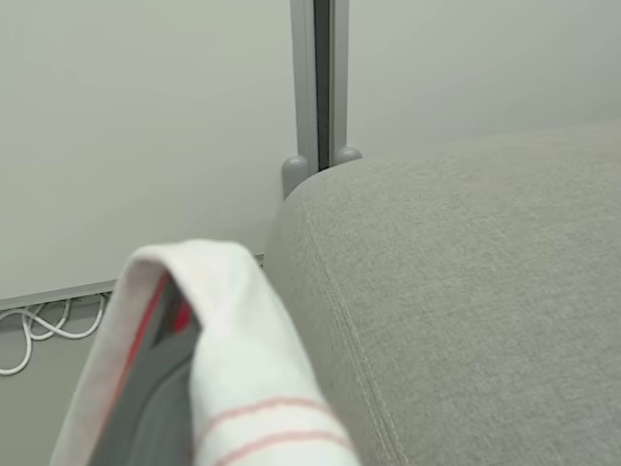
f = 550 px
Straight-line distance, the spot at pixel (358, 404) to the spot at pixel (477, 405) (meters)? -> 0.064 metres.
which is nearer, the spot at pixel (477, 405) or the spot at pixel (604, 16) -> The spot at pixel (477, 405).
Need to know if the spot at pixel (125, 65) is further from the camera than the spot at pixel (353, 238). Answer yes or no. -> Yes.
